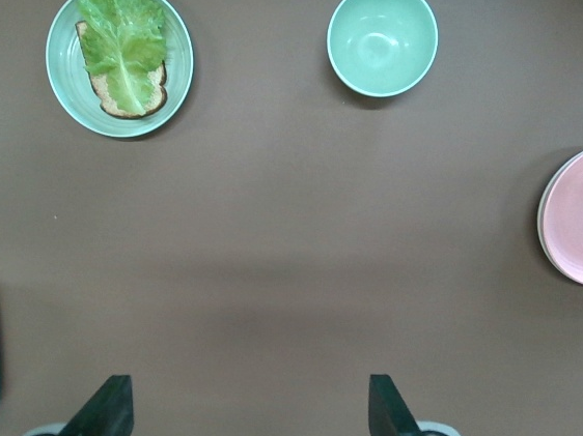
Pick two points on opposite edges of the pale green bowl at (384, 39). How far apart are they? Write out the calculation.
True size ≈ 13.8 cm
Edge pixels: (326, 39), (438, 39)
Size in pixels = 438 - 326 = 112 px
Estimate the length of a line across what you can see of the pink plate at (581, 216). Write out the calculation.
True size ≈ 16.2 cm
Edge pixels: (571, 158), (571, 279)
Size in pixels = 279 - 158 = 121 px
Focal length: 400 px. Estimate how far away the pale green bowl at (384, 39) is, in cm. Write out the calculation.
Depth = focal length * true size / size in pixels = 400 * 13.8 / 112 = 49.3 cm
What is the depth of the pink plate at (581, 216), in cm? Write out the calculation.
Depth = focal length * true size / size in pixels = 400 * 16.2 / 121 = 53.6 cm
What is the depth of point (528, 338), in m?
0.58
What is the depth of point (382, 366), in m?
0.60
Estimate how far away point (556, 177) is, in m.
0.53
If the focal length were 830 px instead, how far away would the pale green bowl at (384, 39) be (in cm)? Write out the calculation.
Depth = focal length * true size / size in pixels = 830 * 13.8 / 112 = 102.3 cm
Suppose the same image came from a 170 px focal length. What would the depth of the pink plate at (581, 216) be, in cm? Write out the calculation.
Depth = focal length * true size / size in pixels = 170 * 16.2 / 121 = 22.8 cm
